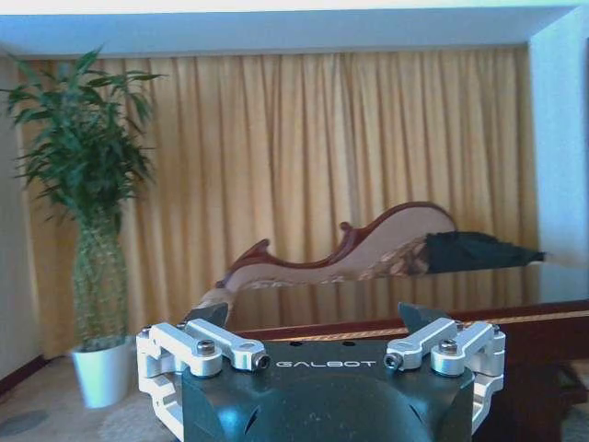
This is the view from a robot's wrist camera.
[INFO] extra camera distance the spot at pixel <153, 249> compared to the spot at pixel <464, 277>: 166 cm
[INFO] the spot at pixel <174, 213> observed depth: 289 cm
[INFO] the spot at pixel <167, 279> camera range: 285 cm
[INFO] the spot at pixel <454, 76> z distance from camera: 309 cm
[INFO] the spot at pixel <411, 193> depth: 309 cm
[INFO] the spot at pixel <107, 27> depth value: 223 cm
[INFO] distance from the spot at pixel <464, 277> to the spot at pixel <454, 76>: 251 cm
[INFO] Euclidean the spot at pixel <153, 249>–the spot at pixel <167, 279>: 26 cm
